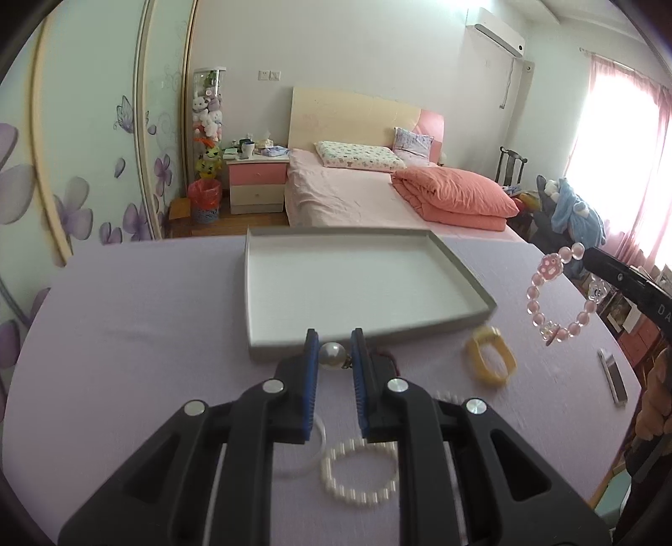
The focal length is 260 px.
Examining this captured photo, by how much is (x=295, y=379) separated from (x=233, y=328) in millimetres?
217

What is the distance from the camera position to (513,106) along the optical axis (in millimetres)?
2123

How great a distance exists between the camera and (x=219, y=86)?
141.8 centimetres

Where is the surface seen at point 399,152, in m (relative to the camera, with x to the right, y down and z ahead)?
(0.567, -1.078, 2.055)

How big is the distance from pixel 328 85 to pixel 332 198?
124.9 centimetres

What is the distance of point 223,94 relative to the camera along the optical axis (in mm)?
1549

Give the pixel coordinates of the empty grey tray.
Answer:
[261, 336]

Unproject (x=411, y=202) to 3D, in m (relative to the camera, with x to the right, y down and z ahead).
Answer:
(0.456, -0.428, 1.450)

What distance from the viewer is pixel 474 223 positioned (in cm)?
133.6

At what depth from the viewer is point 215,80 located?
4.344ft

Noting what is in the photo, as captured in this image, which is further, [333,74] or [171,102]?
[333,74]

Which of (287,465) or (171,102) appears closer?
(287,465)

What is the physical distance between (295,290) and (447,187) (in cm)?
120.7

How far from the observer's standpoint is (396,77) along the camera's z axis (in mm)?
1787

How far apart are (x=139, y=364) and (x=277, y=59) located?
222.2 cm

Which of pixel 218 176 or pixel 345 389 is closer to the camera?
pixel 345 389

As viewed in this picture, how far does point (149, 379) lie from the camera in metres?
0.197

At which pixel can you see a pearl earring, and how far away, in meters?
[332, 355], 0.121 meters

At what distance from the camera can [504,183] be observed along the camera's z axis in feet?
7.474
